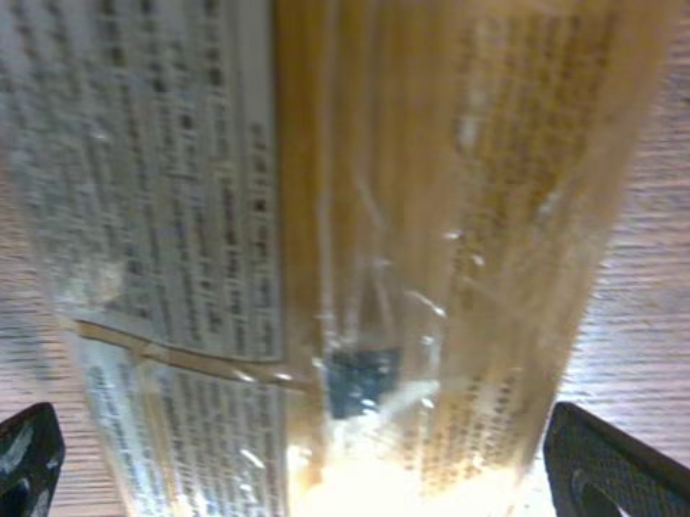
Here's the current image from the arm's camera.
From the lens, the packet at (x=327, y=246) is about 5 cm away.
From where the picture was taken, the surface at (x=380, y=481) is about 7 cm away.
The estimated distance from the packet at (x=327, y=246) to the surface at (x=546, y=112) is 3 cm.
The z-distance from the camera to the surface at (x=592, y=491) is 8 cm.
The surface at (x=466, y=58) has a depth from the camera of 4 cm.
The nearer to the camera, of the surface at (x=32, y=46) and the surface at (x=664, y=49), is the surface at (x=32, y=46).
A string stretched from the surface at (x=32, y=46) to the surface at (x=380, y=481) would measure 7 cm.
The surface at (x=546, y=112) is at a depth of 5 cm.
